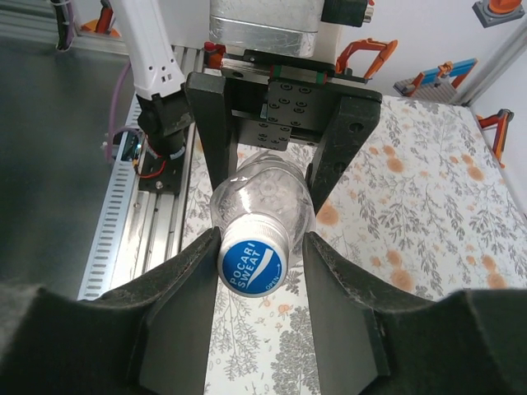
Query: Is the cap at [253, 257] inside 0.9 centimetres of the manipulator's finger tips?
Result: no
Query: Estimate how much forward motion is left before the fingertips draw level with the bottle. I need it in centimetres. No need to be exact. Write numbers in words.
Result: one centimetre
